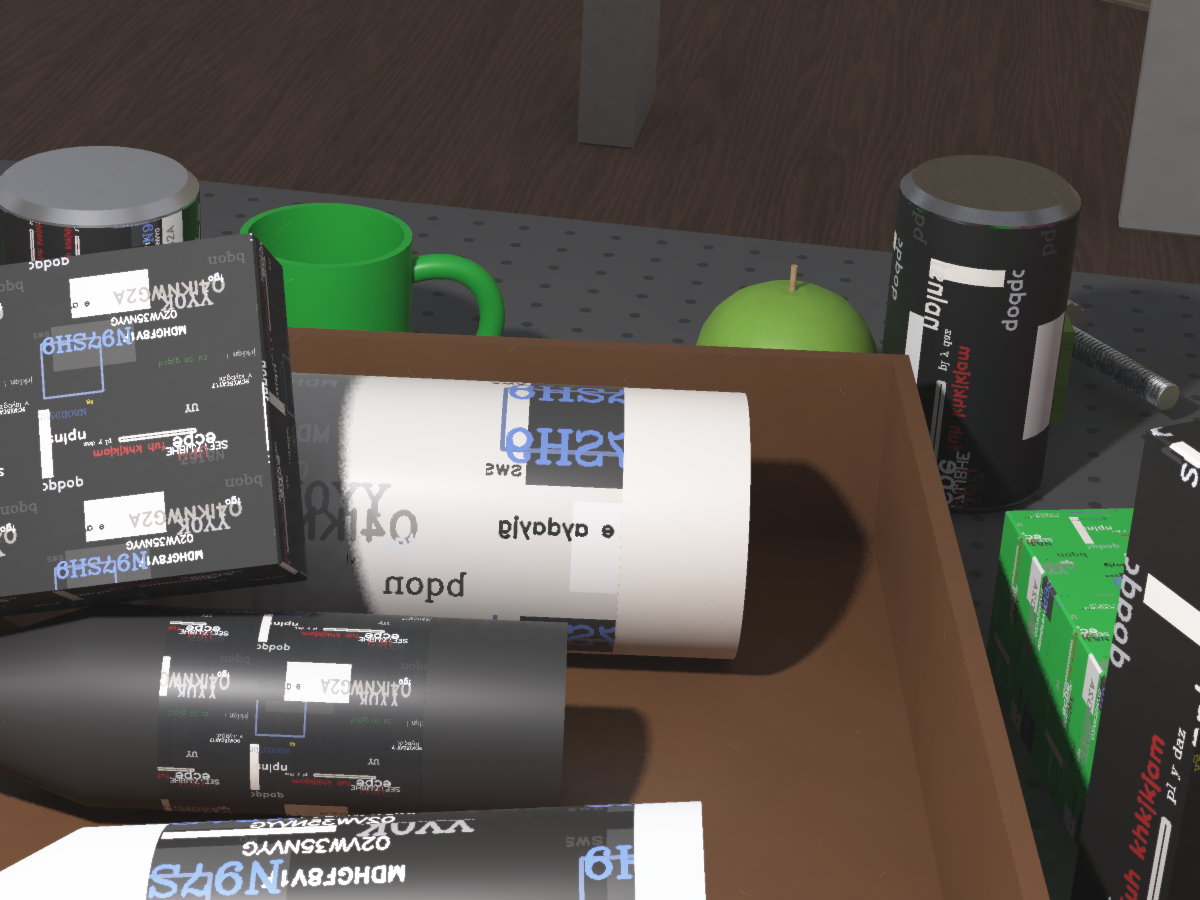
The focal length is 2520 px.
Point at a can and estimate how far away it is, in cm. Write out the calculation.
Position in the image: (983, 317)
Edge pixels: (885, 322), (1060, 347)
Apparent size = sqrt((1060 - 885)^2 + (347 - 322)^2) = 177 px
Actual size ≈ 6.5 cm
Distance = focal length * actual size / apparent size = 2520 * 6.5 / 177 = 92.5 cm
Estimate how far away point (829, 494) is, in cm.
91.3
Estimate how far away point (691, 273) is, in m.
1.147
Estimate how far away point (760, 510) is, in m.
0.916
